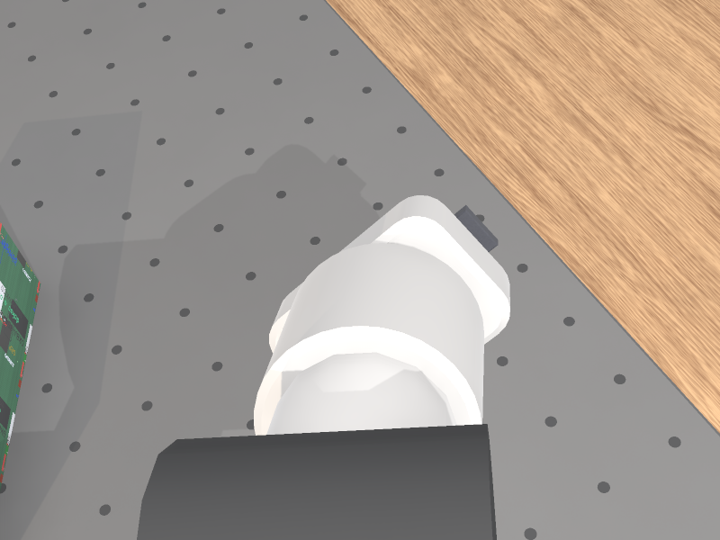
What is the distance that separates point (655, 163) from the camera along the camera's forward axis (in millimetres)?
1415

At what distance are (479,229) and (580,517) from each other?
163 millimetres

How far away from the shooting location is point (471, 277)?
0.397m

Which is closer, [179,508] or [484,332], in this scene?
[179,508]

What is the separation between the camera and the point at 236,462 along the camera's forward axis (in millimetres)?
268

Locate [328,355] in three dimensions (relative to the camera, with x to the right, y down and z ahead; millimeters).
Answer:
(-9, 26, 334)

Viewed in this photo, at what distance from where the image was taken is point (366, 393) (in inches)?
12.17

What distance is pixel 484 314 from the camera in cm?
40.2

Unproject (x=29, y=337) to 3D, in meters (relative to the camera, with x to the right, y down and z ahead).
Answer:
(-0.179, 0.037, 0.603)

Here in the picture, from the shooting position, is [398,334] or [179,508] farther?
[398,334]

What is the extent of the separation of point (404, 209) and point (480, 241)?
0.118ft

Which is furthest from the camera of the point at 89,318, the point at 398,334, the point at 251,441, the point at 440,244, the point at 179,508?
the point at 89,318

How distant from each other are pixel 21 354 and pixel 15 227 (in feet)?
0.314

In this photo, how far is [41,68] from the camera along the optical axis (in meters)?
0.729

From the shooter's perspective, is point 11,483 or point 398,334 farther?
point 11,483

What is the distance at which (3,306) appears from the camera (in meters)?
0.573

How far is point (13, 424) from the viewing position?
57.3 cm

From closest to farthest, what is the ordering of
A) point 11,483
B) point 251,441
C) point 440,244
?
point 251,441, point 440,244, point 11,483

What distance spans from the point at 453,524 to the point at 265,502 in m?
0.043

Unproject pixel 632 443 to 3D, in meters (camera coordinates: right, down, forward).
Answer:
(0.128, 0.081, 0.522)

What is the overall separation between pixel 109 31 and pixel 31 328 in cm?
23.4

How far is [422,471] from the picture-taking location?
0.842 feet
